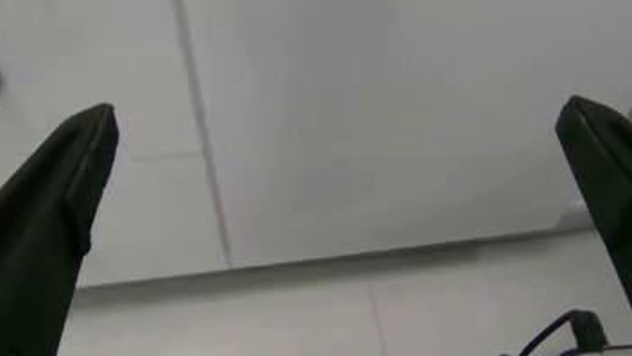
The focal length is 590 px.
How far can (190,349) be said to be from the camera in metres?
0.720

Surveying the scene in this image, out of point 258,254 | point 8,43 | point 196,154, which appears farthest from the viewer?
point 258,254

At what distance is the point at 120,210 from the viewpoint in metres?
0.551

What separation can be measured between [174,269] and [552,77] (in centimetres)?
42.7

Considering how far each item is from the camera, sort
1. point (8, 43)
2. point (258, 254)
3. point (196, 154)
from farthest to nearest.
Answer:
point (258, 254), point (196, 154), point (8, 43)

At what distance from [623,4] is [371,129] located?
0.215 meters

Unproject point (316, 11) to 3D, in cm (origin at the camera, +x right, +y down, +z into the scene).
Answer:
(-0.1, -11.4, 39.9)

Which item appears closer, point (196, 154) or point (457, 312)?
point (196, 154)

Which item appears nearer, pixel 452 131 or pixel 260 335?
pixel 452 131

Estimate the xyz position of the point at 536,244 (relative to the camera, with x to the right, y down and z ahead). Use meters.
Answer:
(0.301, 0.091, 0.816)

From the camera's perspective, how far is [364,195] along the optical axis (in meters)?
0.586

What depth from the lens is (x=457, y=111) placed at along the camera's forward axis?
0.506m

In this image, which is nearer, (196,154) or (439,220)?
(196,154)

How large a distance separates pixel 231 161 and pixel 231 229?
110 millimetres

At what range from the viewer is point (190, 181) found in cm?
52.9

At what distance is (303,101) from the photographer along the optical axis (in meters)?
0.466

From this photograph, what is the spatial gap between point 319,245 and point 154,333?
0.251 m

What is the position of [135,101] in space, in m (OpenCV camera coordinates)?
(-0.138, -0.059, 0.441)

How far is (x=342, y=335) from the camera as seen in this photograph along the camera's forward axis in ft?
2.415

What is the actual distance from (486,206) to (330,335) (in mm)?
253

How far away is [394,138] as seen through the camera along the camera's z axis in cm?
52.1

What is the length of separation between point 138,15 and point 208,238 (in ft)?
0.935

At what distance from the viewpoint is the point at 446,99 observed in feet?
1.611
